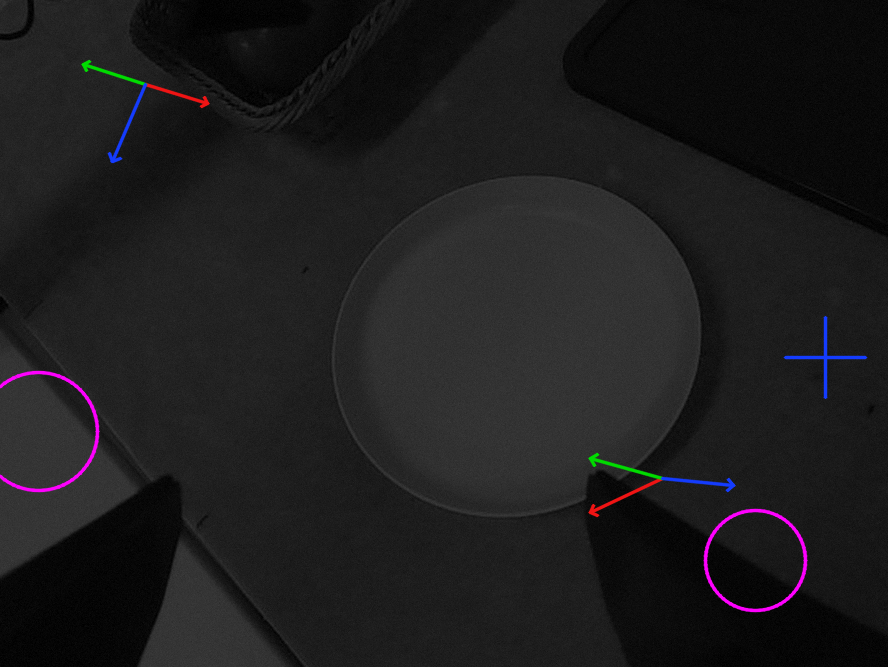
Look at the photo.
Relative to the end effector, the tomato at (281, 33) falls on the left.
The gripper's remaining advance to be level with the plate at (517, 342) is 24.6 centimeters.
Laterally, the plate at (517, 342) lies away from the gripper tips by 6.9 centimeters to the right.
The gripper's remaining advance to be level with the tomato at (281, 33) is 38.0 centimeters.
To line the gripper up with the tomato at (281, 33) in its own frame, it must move 7.5 centimeters up.
